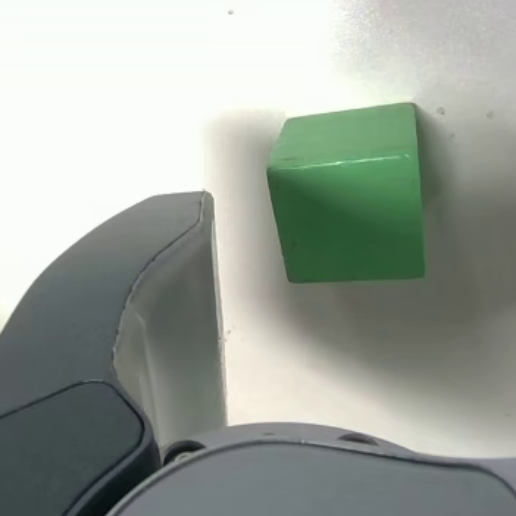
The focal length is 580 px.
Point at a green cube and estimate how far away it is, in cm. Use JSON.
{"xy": [343, 172], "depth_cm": 15.4}
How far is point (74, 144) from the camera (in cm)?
22.0
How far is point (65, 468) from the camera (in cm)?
6.5
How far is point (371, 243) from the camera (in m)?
0.163
